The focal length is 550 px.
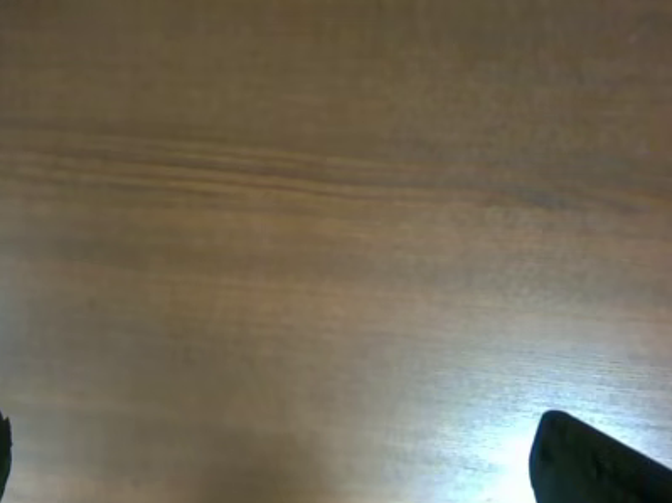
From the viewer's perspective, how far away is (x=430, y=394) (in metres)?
0.414

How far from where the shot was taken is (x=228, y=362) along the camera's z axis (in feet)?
1.339

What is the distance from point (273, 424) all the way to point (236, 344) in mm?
68

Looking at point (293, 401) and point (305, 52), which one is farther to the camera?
point (293, 401)

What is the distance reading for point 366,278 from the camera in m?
0.403

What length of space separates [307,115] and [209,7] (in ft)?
0.345

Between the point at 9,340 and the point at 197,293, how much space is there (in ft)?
0.518

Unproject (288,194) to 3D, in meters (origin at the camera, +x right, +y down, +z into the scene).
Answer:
(-0.035, -0.042, 0.395)

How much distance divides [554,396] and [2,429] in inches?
15.66

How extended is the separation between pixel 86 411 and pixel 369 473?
22.3 centimetres

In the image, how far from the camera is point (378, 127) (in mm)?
391

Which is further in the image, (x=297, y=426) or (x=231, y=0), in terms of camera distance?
(x=297, y=426)

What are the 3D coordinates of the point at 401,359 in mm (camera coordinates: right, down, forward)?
(46, 79, 411)

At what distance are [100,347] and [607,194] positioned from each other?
15.13 inches

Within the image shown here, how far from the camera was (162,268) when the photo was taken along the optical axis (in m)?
0.399

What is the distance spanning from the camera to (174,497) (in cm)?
41.9

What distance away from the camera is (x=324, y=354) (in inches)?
16.10

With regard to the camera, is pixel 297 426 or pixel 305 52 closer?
pixel 305 52

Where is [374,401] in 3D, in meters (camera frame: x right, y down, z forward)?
(0.027, 0.111, 0.414)

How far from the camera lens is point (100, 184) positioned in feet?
1.282

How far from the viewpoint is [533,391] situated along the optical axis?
41.5 cm
